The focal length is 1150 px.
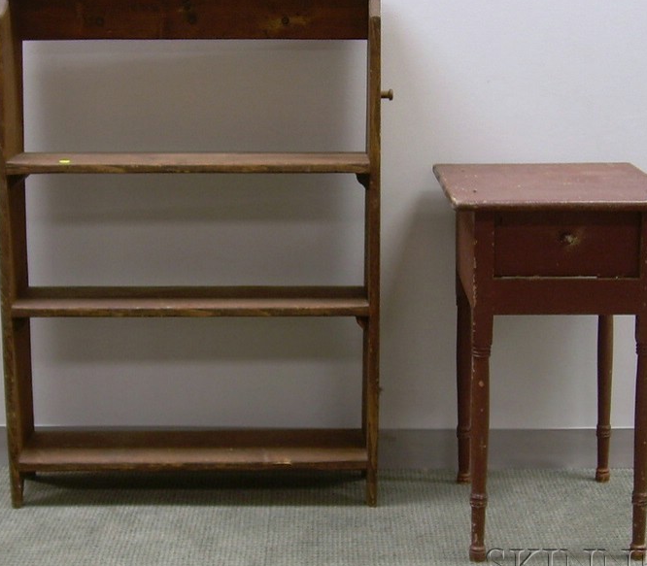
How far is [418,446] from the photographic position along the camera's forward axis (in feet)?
10.6

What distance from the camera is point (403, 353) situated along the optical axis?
3221mm

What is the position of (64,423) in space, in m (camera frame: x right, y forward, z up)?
(-0.73, 3.26, -0.40)

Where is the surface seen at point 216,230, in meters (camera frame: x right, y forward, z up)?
(-0.29, 3.15, 0.14)

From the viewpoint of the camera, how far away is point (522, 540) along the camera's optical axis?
2.78 metres

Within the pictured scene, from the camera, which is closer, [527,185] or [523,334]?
[527,185]

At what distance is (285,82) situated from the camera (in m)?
3.06

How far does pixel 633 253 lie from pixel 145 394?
4.75ft

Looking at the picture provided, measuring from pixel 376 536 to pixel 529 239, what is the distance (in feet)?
2.76

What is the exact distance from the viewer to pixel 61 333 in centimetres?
321

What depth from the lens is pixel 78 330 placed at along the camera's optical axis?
3.21m

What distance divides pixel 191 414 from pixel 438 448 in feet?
2.31

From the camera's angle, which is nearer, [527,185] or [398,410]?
[527,185]

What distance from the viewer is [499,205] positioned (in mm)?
2442

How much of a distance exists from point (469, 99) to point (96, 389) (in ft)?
4.30

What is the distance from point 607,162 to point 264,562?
1389 millimetres

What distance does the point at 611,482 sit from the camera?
3.13m

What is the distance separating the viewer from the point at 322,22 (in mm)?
2930

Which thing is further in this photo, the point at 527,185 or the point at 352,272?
the point at 352,272

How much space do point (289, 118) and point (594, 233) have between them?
96cm

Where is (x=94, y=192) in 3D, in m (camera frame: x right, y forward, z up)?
(-0.62, 3.13, 0.25)
